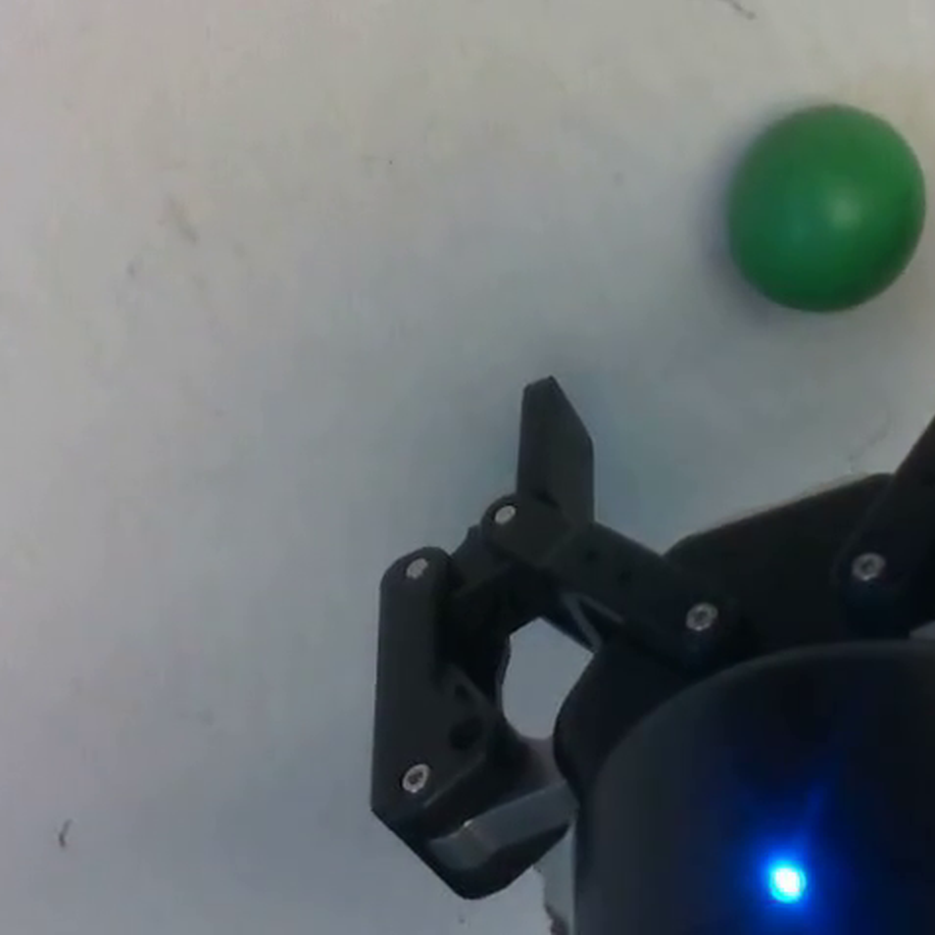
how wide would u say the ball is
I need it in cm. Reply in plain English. Somewhere near 4.4 centimetres.
